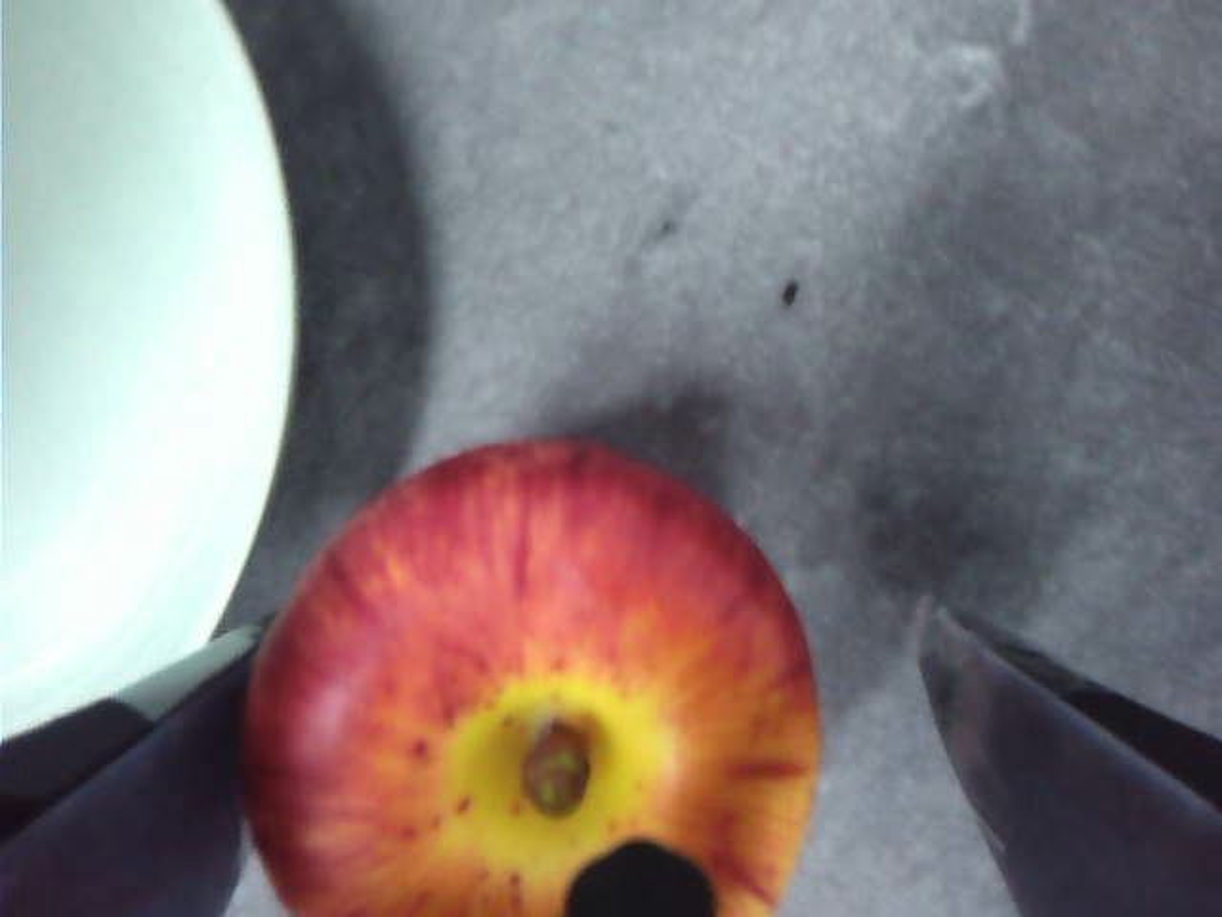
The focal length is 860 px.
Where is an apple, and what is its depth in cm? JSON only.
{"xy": [537, 669], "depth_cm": 9.0}
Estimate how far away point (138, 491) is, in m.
0.16
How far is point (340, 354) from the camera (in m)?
0.16
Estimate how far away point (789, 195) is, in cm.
15.0
